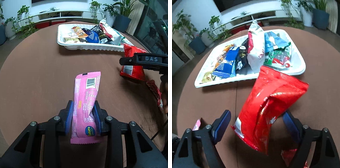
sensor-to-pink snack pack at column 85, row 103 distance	11 cm
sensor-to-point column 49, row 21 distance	123 cm
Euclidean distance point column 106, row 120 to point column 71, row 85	9 cm
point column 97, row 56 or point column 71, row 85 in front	Point column 71, row 85
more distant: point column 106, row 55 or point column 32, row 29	Point column 32, row 29
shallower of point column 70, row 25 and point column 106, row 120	Point column 106, row 120
